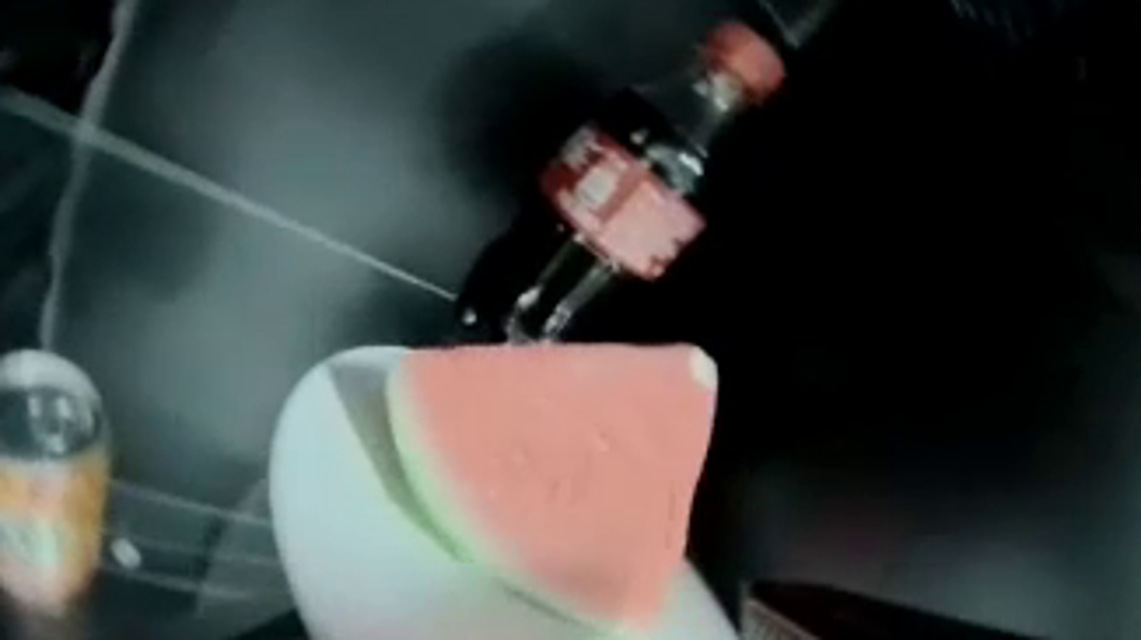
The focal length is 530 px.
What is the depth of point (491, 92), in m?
0.23
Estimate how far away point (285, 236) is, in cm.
22.9
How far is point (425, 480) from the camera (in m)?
0.12
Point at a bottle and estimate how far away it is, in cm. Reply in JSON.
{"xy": [610, 211], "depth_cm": 18.0}
